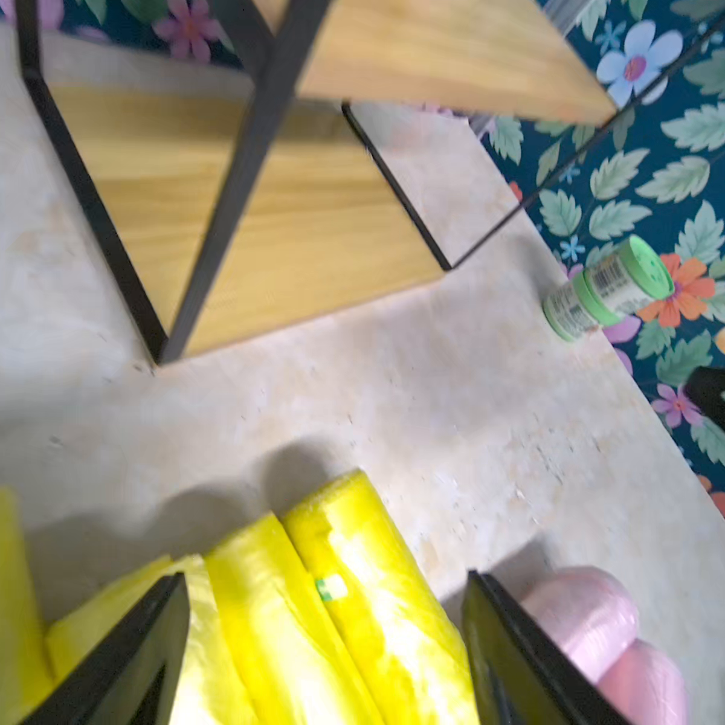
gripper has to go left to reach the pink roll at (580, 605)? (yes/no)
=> No.
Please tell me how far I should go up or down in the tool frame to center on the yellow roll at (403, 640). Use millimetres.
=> Down by 87 mm.
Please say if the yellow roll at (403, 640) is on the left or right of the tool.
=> Right.
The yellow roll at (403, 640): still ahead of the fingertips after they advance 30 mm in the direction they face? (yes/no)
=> Yes.
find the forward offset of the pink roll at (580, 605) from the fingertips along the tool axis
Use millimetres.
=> About 97 mm.
